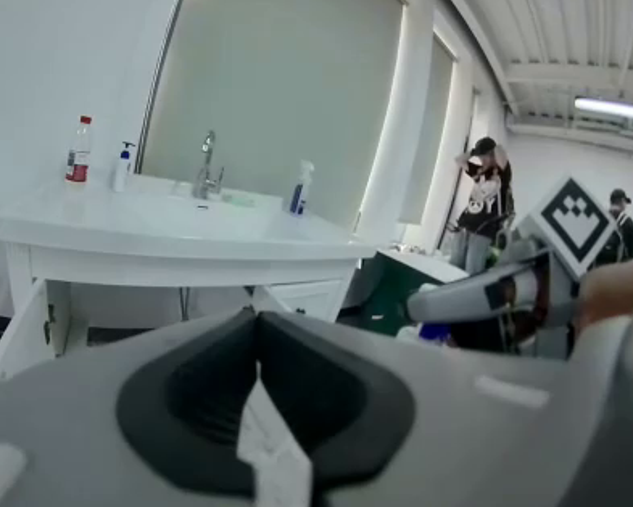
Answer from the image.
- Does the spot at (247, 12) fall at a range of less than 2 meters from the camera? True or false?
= true
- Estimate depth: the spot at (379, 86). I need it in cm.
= 147.6
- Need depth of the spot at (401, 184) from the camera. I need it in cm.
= 179.0
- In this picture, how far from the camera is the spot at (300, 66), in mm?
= 1048
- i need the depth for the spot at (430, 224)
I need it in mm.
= 2547
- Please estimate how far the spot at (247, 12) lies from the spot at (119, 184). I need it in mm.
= 1004
